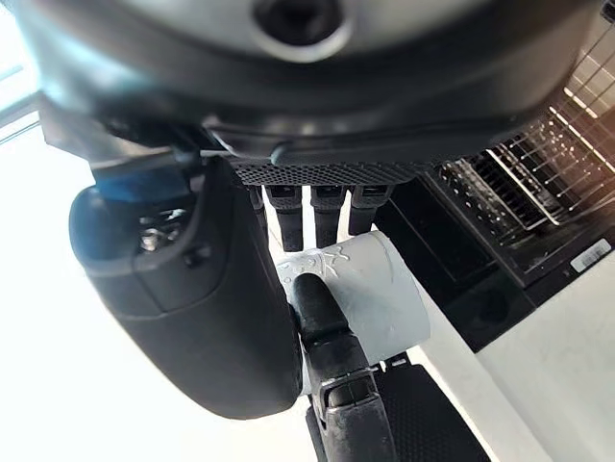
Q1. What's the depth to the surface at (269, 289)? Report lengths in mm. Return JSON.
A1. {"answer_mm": 71}

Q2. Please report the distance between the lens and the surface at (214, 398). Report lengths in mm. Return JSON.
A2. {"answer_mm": 72}

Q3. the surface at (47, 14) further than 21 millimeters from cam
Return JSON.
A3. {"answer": true}

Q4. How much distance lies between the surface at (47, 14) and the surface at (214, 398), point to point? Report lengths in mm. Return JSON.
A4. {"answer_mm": 78}

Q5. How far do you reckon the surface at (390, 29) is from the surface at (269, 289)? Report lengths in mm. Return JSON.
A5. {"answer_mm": 56}

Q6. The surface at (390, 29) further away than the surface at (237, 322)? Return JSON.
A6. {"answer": false}

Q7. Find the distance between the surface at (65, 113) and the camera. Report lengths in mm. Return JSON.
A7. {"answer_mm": 48}

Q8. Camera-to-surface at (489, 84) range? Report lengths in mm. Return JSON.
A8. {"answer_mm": 48}

